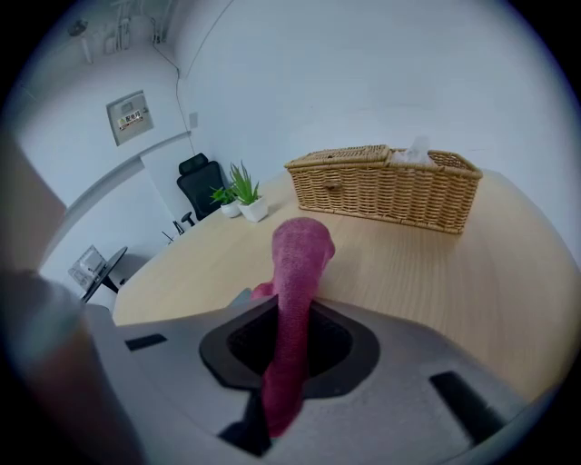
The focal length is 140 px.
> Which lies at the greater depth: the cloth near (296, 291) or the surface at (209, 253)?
surface at (209, 253)
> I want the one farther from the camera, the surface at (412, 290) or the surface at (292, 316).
surface at (412, 290)
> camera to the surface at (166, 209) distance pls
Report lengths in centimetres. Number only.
135.3
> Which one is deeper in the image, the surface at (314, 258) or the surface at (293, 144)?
surface at (293, 144)
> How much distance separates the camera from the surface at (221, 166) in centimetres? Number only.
145.6
